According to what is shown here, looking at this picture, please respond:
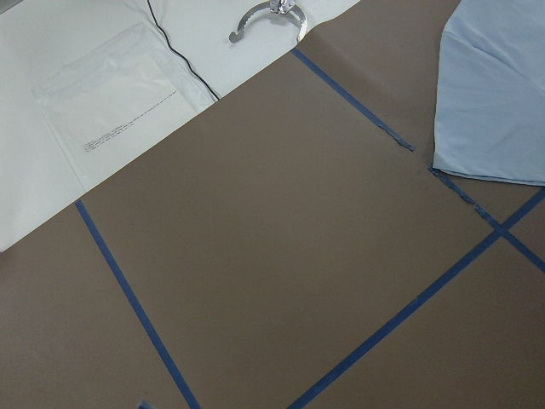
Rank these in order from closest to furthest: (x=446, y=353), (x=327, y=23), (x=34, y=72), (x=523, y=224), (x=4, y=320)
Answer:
(x=446, y=353), (x=523, y=224), (x=4, y=320), (x=327, y=23), (x=34, y=72)

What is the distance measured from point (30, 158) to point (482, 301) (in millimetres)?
801

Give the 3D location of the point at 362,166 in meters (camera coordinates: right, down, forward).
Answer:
(0.119, -0.054, 0.528)

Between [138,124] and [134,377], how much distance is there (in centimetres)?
46.6

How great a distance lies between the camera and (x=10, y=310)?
519 mm

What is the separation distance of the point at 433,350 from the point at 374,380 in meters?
0.071

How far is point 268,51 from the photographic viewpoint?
77.5cm

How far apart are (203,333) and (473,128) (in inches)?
17.15

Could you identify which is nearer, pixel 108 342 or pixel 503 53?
pixel 108 342

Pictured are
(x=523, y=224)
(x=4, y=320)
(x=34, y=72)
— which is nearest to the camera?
(x=523, y=224)

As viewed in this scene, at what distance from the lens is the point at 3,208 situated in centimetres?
73.0

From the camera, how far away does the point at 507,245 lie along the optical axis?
1.507 feet

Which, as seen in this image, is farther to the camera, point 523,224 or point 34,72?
point 34,72

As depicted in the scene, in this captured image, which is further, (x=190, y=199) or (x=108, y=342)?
(x=190, y=199)

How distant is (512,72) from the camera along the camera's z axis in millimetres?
550

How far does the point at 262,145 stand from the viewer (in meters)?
0.565

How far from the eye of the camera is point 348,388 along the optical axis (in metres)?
0.425

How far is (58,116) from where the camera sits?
795mm

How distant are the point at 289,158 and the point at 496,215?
0.876ft

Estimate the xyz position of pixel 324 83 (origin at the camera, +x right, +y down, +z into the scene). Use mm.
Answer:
(76, -183, 592)

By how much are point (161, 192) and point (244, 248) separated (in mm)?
150

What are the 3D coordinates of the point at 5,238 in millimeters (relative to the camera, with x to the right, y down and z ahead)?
(-475, 56, 701)

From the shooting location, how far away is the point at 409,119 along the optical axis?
0.546 meters
